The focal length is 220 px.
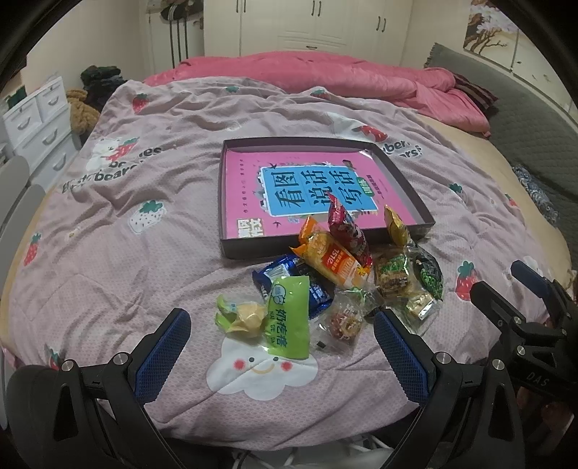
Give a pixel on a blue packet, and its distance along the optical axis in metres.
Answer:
(318,294), 0.220 metres

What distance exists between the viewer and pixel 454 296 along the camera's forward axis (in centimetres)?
23.6

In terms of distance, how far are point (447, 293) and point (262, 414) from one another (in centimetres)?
26.9

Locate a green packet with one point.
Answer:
[289, 317]

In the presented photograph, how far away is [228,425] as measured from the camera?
0.500ft

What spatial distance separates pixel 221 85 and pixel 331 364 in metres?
0.710

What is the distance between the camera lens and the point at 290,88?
0.598 metres

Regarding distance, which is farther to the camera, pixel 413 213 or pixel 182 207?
pixel 413 213

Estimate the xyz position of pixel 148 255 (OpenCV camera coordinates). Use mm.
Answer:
(-164, 10, 234)

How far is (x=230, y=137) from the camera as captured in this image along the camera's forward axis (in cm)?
40.6

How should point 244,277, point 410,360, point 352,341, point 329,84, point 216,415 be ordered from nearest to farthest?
point 410,360 < point 216,415 < point 352,341 < point 244,277 < point 329,84

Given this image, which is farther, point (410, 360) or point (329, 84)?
point (329, 84)

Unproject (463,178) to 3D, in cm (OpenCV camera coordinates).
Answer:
(42.8, -16.4, 38.7)

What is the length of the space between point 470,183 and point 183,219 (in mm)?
608

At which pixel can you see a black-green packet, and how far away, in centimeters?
[428,272], 23.6 centimeters

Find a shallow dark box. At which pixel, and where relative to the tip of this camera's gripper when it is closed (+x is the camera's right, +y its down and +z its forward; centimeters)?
(245, 251), offset (-4.2, -3.0, 11.2)

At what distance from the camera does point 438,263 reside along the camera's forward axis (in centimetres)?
27.0

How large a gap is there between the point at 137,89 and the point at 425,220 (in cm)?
81.0

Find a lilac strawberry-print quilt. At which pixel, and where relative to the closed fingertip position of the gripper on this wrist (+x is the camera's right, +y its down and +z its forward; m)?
(145, 201), offset (-0.219, -0.106, 0.166)

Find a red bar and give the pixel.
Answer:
(349,231)

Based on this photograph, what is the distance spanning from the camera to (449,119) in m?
0.773

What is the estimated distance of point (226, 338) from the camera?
19.5 cm

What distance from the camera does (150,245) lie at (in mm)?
242
